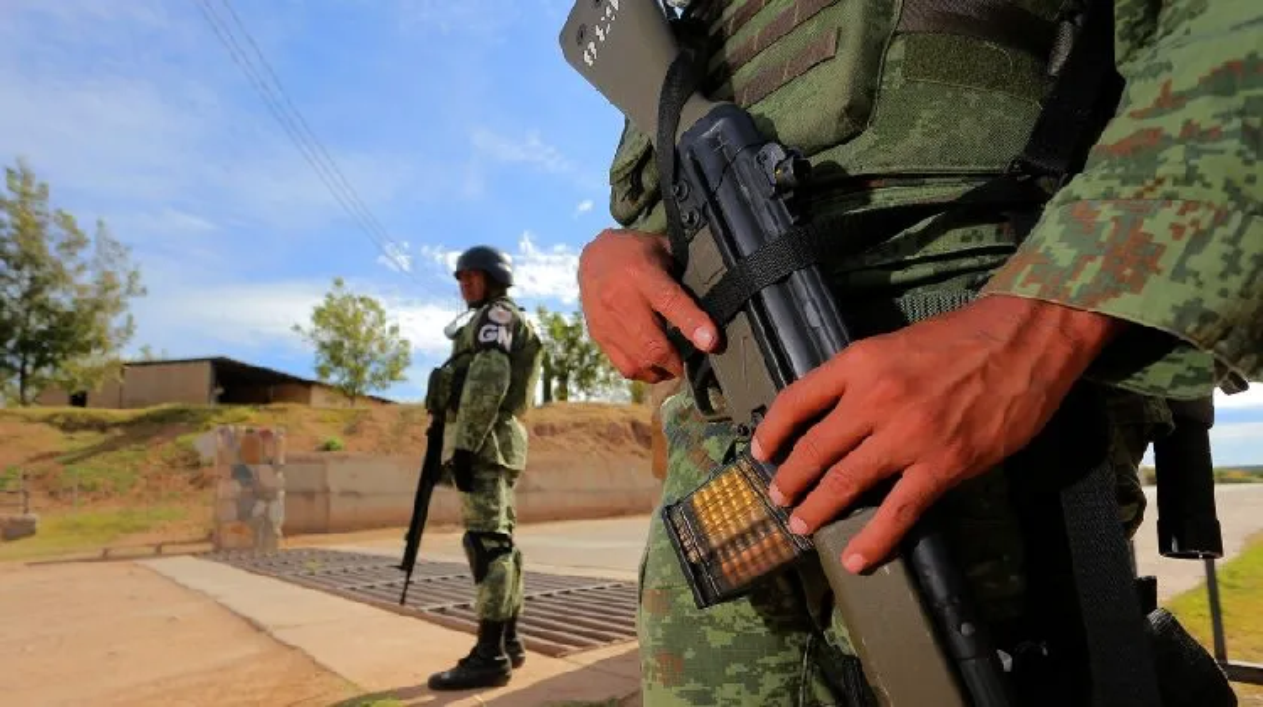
### Before the grasp: does the camouflage sleeve @ (x=485, y=377) fit within a 8 cm grip aperture?
nope

### Tell me how far into the scene the assault rifle @ (x=423, y=495) sits, measured from the camera. Measure in centimetres. Number only.
445

### Between the soldier in camouflage uniform @ (x=487, y=458) and the assault rifle @ (x=423, y=495), who has larger size in reality?
soldier in camouflage uniform

